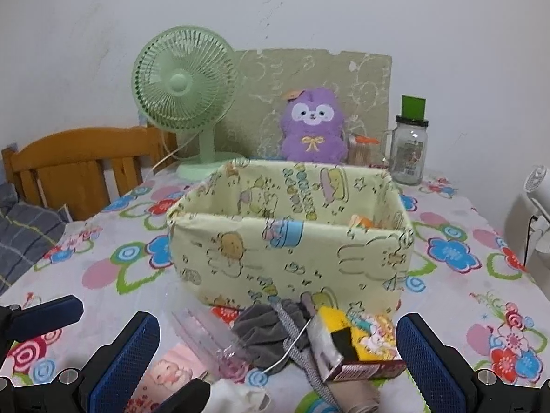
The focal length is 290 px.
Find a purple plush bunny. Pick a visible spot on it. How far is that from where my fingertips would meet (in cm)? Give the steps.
Where the fingertips would meet: at (279, 312), depth ≈ 12.9 cm
Purple plush bunny: at (311, 123), depth ≈ 56.1 cm
Ahead = object depth − fingertip depth = 56.1 − 12.9 = 43.2 cm
Right of the fingertips ≈ 7.1 cm
Down from the fingertips ≈ -26.4 cm
Distance = √(ahead² + right² + down²) = √(43.2² + 7.1² + (-26.4)²) = 51.1 cm
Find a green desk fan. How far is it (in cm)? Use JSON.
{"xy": [184, 75], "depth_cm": 43.4}
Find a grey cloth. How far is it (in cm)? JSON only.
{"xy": [259, 329], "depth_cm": 20.0}
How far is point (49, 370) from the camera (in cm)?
17.4
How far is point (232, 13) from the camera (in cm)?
54.6
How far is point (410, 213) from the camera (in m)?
0.435
